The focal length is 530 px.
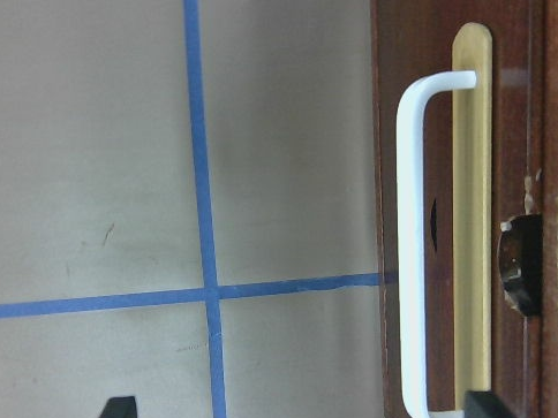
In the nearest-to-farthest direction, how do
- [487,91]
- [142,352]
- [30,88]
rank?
1. [487,91]
2. [30,88]
3. [142,352]

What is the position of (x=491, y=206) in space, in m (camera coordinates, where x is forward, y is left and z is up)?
(0.229, -0.089, 0.001)

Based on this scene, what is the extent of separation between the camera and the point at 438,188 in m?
0.276

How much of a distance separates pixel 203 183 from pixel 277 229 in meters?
0.063

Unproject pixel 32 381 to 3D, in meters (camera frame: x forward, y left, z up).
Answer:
(0.383, 0.180, -0.127)

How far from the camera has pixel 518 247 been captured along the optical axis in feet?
0.707

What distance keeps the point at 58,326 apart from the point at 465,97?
31.0cm

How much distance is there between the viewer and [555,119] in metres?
0.190

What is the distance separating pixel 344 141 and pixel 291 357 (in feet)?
0.551

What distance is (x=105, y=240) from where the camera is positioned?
0.376 metres

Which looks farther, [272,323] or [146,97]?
[272,323]

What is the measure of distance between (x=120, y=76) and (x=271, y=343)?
0.729 ft

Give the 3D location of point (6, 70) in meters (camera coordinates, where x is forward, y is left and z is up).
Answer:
(0.352, 0.183, 0.093)

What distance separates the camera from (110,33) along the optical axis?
0.358 meters

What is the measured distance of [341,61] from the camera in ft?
1.256

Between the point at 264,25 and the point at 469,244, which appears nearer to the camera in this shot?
the point at 469,244

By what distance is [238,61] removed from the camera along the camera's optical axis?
14.66 inches

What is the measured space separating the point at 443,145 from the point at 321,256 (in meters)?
0.155

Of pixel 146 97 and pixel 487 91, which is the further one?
pixel 146 97

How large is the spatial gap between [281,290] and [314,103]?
0.140m

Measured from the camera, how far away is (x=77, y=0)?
35.3 centimetres

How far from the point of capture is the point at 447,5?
0.857ft

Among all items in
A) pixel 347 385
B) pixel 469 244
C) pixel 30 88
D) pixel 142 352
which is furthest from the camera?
pixel 347 385
